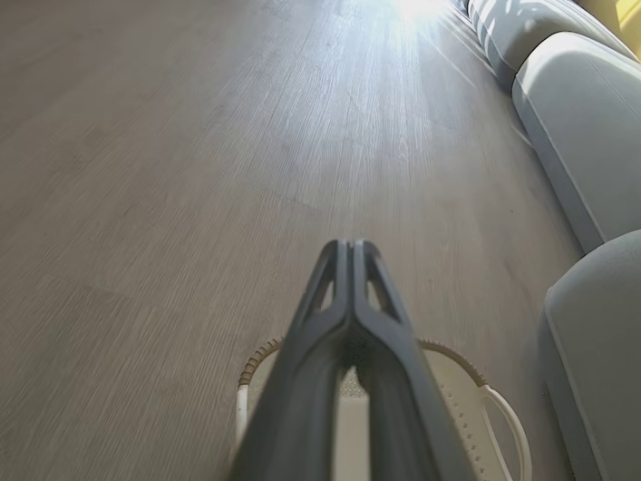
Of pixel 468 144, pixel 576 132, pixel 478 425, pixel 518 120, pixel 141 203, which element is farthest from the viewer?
pixel 518 120

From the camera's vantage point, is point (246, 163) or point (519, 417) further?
point (246, 163)

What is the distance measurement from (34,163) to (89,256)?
20.9 cm

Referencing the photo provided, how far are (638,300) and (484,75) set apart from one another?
1558 millimetres

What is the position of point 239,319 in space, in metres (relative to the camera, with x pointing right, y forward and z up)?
(-0.113, 0.653, -0.110)

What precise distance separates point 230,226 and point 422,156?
1.998 feet

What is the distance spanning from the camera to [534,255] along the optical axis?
1019 millimetres

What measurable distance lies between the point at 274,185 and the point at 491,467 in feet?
1.963

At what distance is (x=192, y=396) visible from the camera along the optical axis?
0.563 metres

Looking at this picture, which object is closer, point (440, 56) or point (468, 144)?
point (468, 144)

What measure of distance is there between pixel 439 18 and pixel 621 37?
0.903 meters

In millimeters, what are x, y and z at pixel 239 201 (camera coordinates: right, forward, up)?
(-145, 816, 71)

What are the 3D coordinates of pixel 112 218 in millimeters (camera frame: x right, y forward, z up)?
(-315, 705, 35)

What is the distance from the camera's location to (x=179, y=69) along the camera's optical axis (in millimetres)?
1055

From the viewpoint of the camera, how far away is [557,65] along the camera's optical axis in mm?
1375

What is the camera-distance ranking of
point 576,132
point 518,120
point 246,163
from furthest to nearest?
1. point 518,120
2. point 576,132
3. point 246,163

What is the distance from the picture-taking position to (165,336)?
603mm

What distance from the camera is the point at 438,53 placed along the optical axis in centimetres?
184.1

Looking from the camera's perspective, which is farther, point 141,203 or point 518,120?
point 518,120

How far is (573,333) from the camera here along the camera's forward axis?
64.0 centimetres

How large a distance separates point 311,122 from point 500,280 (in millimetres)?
577

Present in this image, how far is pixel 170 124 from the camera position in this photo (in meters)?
0.901

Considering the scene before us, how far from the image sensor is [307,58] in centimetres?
133.7
